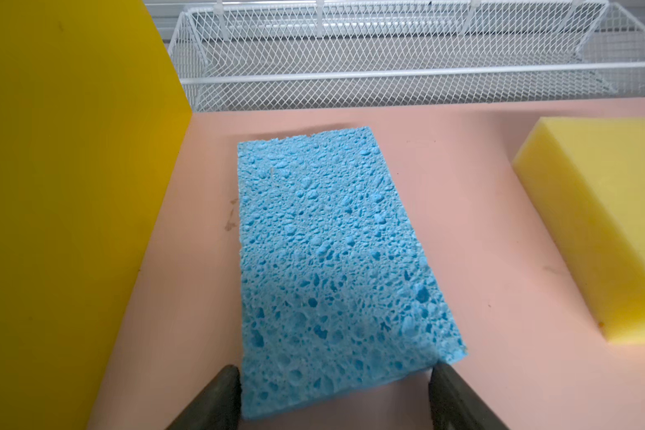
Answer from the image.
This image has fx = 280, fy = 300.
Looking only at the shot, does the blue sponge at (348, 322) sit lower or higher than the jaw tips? higher
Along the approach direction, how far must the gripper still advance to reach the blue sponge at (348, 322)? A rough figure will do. ~1 cm
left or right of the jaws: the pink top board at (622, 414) right
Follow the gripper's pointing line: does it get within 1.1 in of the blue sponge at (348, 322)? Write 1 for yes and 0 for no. 1
